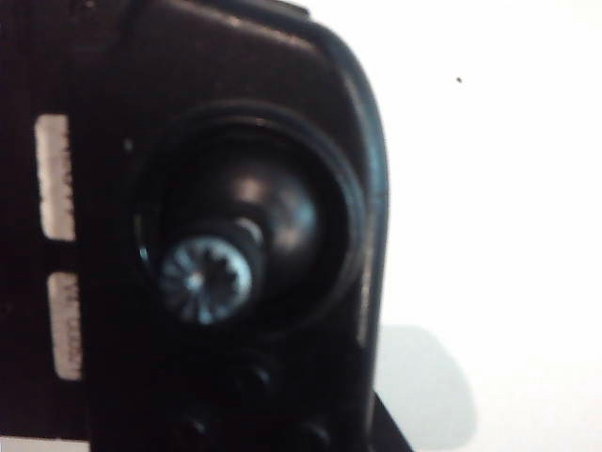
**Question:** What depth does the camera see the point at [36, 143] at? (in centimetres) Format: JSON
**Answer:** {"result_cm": 6.5}

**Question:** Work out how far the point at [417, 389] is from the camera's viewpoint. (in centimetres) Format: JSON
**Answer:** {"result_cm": 11.1}

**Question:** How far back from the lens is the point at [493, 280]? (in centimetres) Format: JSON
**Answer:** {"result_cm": 10.0}

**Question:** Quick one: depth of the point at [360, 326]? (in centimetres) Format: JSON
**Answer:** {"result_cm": 6.4}

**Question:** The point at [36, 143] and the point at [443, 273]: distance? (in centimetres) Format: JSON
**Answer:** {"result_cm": 8.5}

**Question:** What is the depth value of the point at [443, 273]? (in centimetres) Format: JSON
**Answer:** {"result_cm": 10.1}

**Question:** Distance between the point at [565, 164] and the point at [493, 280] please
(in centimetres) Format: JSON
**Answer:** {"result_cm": 3.0}

